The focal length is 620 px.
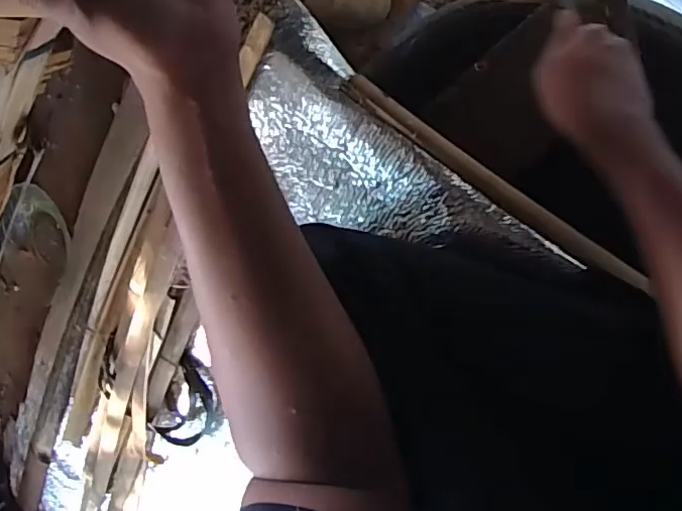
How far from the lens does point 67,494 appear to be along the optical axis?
837 millimetres

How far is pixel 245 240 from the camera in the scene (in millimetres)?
319

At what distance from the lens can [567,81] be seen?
1.320ft

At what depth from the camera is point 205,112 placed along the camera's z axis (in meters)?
0.302

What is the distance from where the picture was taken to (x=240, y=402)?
346 millimetres

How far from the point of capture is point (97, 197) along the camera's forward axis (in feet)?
2.103

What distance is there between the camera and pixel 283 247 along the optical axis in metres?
0.330

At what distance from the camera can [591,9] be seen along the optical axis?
0.505 metres

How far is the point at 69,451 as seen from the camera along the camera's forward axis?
0.799 metres
